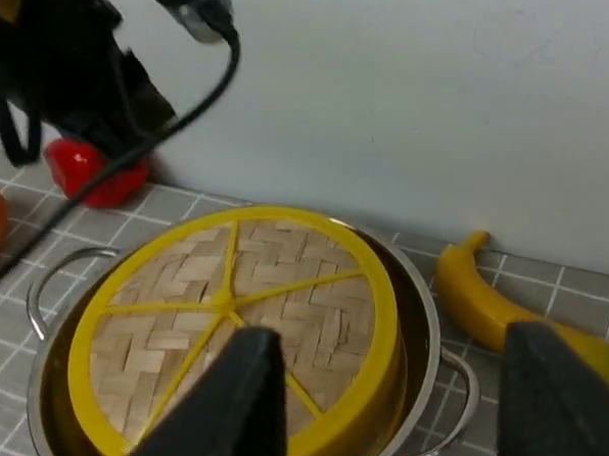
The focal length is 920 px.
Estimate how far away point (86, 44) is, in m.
0.444
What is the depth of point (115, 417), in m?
0.587
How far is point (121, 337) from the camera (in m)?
0.626
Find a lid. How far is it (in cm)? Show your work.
Pixel: (263, 265)
Endpoints: (75, 327), (397, 347)
Size in the image = sqrt((397 - 75)^2 + (347 - 327)^2) = 323 px
Real size: about 22.8 cm
Depth = focal length * real size / size in the image = 920 * 22.8 / 323 = 64.9 cm
